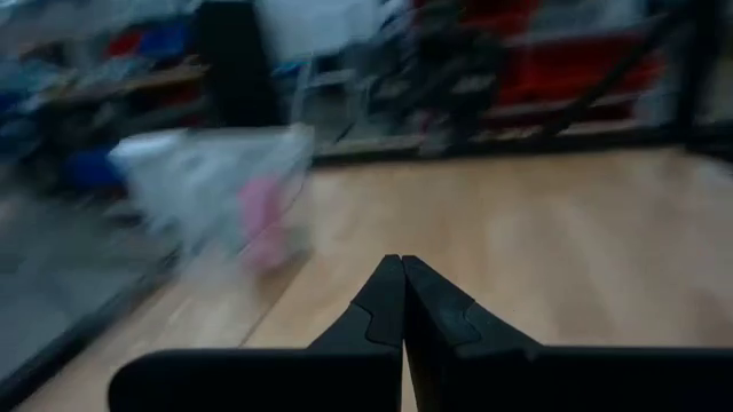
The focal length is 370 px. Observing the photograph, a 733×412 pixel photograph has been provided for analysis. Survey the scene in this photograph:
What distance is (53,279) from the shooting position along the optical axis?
2.02 meters

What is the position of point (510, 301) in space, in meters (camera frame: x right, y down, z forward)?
(0.128, 0.083, 0.334)

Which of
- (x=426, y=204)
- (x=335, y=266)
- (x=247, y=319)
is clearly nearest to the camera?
(x=247, y=319)

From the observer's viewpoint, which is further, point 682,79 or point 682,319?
point 682,79

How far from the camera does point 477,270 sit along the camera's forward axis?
38.1cm

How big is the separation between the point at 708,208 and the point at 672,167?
133 millimetres

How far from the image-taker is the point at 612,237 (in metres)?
0.40

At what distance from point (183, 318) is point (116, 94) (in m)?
3.46

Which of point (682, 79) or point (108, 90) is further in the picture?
point (108, 90)

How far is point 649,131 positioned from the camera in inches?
25.50

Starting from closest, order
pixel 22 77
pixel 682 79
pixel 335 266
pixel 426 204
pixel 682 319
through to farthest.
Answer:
pixel 682 319 < pixel 335 266 < pixel 426 204 < pixel 682 79 < pixel 22 77

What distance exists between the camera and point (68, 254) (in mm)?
2280

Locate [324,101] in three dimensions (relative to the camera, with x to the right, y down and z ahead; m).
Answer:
(-0.540, -1.321, 4.524)

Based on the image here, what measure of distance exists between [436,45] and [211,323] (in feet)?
1.54

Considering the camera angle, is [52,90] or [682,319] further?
[52,90]

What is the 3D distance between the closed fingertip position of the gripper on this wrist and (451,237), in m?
0.35

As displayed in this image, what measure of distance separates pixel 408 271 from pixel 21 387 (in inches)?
15.57

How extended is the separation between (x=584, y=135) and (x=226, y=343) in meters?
0.67

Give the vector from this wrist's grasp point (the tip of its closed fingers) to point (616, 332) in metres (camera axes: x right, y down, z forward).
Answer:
(0.183, 0.077, 0.176)

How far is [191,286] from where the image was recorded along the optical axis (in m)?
0.43

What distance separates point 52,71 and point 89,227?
4.517 ft

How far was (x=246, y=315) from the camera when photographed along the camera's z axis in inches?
14.55

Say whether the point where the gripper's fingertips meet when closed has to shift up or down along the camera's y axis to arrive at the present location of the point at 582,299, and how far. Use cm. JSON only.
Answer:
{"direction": "down", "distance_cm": 6.0}

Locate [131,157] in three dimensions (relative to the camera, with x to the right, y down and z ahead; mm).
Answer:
(-1498, -328, 2318)

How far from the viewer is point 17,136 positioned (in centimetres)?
305.7

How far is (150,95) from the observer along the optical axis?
3.57m

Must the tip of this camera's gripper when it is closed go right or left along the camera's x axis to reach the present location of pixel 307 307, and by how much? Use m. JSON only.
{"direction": "left", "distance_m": 0.071}
